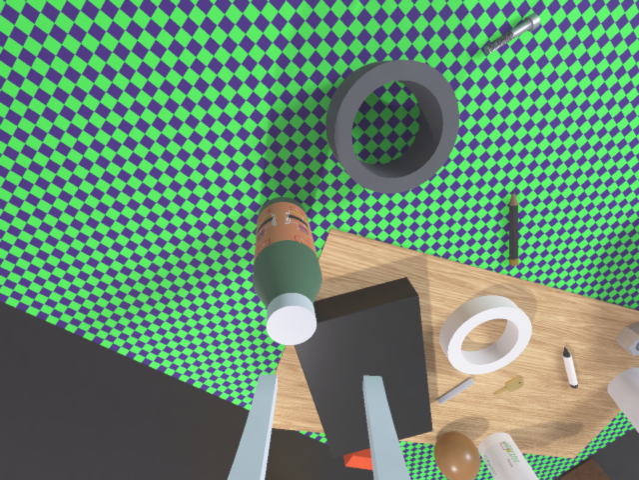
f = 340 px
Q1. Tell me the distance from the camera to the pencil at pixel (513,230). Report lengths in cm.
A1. 38.0 centimetres

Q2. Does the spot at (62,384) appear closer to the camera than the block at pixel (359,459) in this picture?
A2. no

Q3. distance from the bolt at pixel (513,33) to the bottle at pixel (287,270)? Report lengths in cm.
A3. 27.7 centimetres

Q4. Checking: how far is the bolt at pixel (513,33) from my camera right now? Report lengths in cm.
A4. 28.9 centimetres

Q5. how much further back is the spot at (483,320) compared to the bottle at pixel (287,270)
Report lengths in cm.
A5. 18.5 centimetres

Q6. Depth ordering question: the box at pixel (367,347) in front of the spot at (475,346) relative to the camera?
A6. yes

